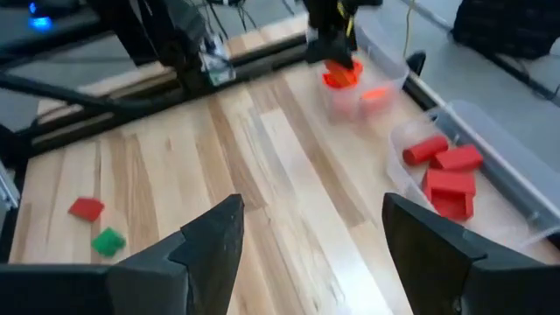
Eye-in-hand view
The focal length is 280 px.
Which horizontal direction in the frame leads the small green block located at (109, 241) to the red block located at (461, 158)?
A: right
B: left
A
Tell me whether the small green block located at (109, 241) needs to go down or up in the image to reach the red block located at (461, 158).
A: down
B: up
B
